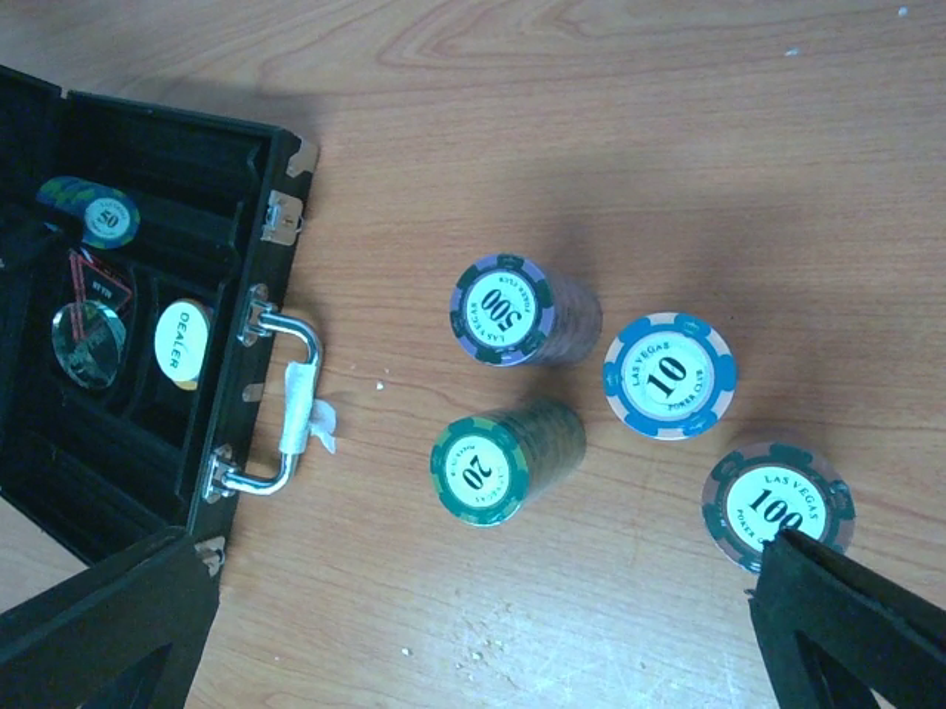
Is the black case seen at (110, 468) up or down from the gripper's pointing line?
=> down
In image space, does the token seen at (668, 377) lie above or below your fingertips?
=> above
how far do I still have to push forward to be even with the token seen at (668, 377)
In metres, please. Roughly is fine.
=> approx. 0.09 metres
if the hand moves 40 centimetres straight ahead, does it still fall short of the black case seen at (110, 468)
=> nope
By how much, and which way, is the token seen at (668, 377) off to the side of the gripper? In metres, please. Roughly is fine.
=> right by 0.06 metres
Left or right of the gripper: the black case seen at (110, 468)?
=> left
